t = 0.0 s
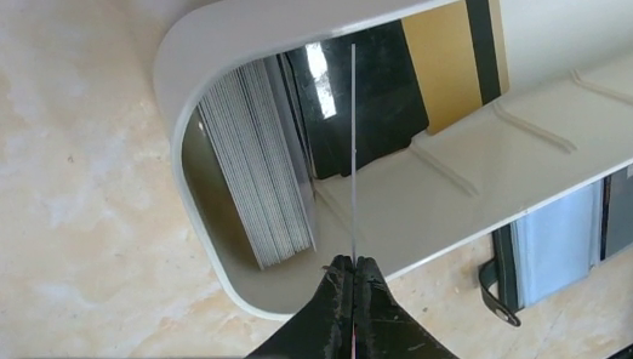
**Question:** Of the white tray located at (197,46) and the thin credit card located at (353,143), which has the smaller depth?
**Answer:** The white tray is closer.

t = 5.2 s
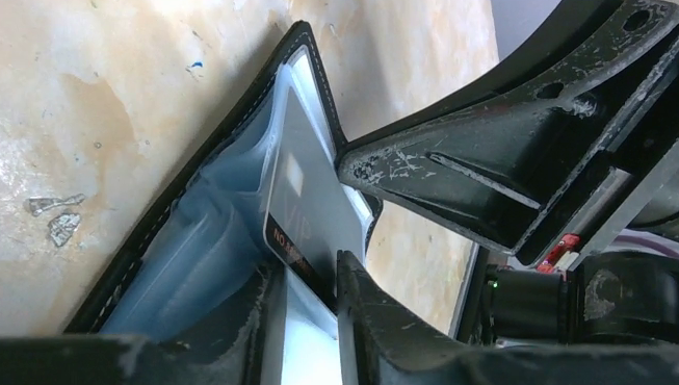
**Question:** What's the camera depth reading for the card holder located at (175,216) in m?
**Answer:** It's 0.116 meters away.

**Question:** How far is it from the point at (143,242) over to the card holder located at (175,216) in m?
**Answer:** About 0.011 meters.

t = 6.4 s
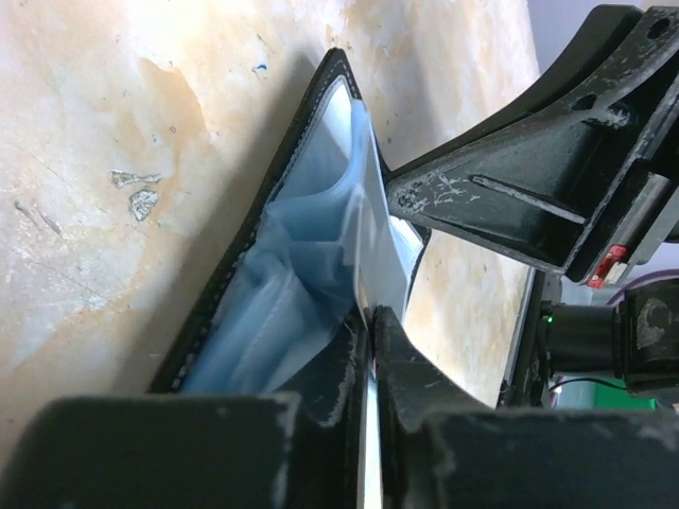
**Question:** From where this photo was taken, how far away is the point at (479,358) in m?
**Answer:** Looks like 0.293 meters.

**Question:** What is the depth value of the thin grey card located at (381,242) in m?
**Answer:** It's 0.161 meters away.

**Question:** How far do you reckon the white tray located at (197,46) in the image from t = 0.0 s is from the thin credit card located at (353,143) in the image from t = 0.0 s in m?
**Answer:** Looks like 0.104 meters.

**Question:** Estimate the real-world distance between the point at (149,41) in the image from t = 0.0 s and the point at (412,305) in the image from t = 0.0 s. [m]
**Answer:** Around 0.226 meters, point to point.

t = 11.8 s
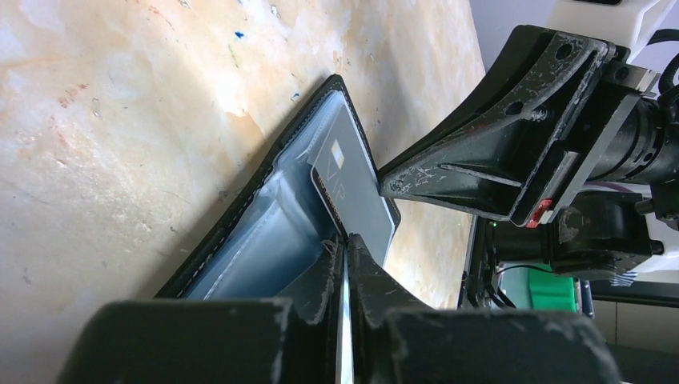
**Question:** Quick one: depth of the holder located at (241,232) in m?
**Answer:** Somewhere near 0.116 meters.

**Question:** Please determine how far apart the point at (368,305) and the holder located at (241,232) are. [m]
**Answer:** 0.059 meters or so.

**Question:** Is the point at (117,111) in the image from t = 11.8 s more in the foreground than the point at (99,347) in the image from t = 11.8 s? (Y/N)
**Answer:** N

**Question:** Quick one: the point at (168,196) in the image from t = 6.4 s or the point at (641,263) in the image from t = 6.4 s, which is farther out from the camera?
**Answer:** The point at (641,263) in the image from t = 6.4 s, by depth.

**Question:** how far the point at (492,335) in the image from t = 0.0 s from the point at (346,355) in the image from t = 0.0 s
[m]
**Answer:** Roughly 0.345 meters.

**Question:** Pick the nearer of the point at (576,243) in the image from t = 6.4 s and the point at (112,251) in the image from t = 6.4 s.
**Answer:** The point at (112,251) in the image from t = 6.4 s is in front.

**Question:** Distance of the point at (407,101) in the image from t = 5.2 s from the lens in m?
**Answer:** 0.268 meters or so.

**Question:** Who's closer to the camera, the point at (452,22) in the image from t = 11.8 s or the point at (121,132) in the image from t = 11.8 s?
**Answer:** The point at (121,132) in the image from t = 11.8 s is the nearer one.

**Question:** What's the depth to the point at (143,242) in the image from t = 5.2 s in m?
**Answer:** 0.110 meters.

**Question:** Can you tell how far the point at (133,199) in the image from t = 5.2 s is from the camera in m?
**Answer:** 0.109 meters or so.

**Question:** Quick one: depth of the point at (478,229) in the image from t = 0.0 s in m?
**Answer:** The point at (478,229) in the image from t = 0.0 s sits about 0.208 meters away.

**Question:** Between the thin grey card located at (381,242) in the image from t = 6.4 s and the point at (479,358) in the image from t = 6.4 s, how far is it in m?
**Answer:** About 0.169 meters apart.

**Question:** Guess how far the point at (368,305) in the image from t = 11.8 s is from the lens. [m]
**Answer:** It's 0.074 meters away.

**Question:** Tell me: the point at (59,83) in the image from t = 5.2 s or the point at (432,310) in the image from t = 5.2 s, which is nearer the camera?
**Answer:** That would be the point at (59,83) in the image from t = 5.2 s.

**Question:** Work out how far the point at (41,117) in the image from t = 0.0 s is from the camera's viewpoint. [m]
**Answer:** I'd estimate 0.209 meters.

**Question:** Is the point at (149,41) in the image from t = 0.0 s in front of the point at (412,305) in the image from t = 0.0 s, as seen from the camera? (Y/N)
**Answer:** Y

